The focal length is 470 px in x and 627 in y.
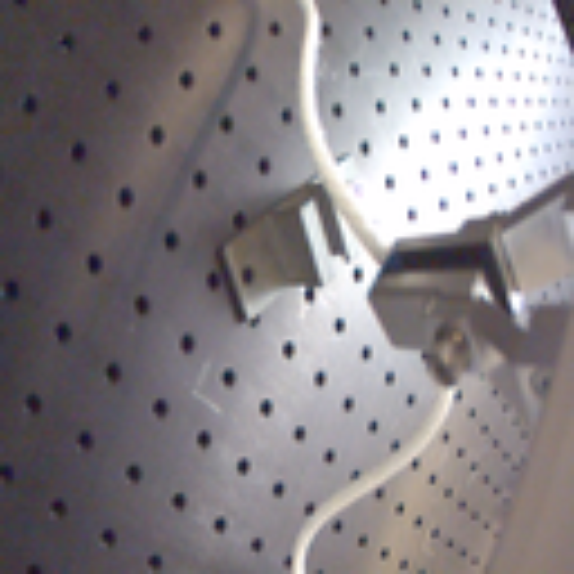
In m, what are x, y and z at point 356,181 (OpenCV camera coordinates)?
(0.035, -0.044, 0.252)

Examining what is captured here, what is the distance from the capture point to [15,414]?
0.161 meters

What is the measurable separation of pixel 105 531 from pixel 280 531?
9.2 cm

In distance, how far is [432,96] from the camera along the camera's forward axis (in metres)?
0.303

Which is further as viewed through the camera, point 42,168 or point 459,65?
point 459,65

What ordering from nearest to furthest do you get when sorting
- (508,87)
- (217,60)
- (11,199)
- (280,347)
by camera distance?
1. (11,199)
2. (217,60)
3. (280,347)
4. (508,87)

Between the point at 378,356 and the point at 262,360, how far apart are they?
0.082 metres

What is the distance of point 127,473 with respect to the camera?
19.8cm

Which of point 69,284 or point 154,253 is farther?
point 154,253

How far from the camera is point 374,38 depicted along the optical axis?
26.8cm

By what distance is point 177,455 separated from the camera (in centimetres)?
20.3

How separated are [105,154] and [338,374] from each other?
0.150 meters

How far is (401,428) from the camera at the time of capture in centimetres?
29.2

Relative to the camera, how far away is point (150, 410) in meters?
0.195

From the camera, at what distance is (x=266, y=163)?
0.230 m

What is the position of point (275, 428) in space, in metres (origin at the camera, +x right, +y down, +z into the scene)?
(-0.008, 0.052, 0.234)

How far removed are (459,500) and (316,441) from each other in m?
0.159

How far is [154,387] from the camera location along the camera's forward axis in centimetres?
19.6

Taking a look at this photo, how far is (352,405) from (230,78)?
0.150 metres

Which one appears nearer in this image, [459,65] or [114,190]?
[114,190]

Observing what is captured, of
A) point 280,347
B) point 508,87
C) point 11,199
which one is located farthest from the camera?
point 508,87

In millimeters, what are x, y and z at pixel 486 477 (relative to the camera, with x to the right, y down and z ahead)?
(165, 119, 365)

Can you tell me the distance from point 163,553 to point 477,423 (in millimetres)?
255
